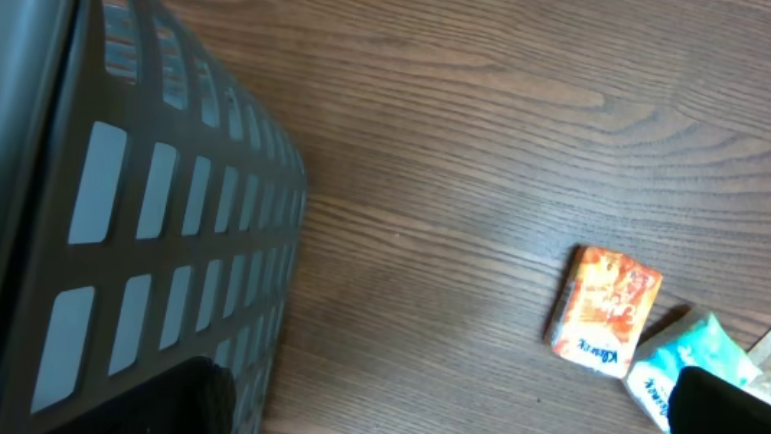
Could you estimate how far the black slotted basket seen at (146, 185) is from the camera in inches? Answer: 4.7 in
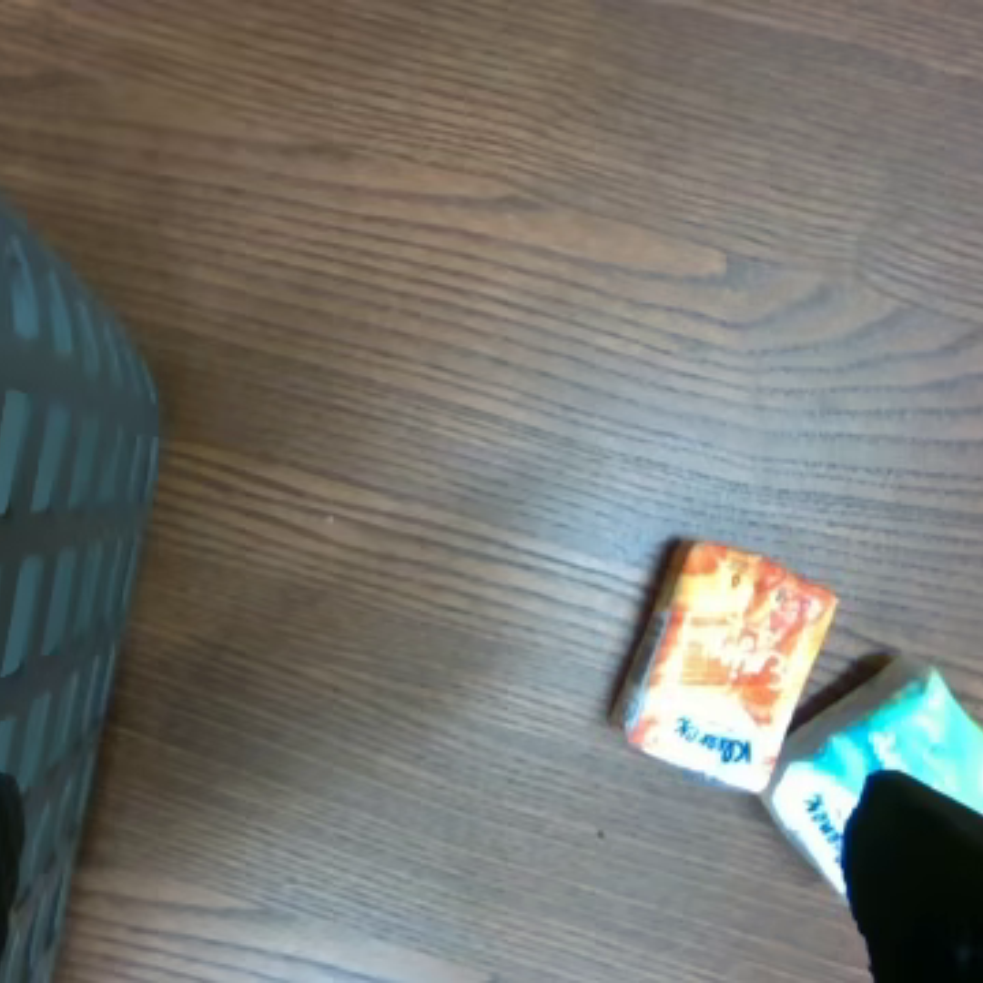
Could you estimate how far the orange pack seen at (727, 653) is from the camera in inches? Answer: 12.0 in
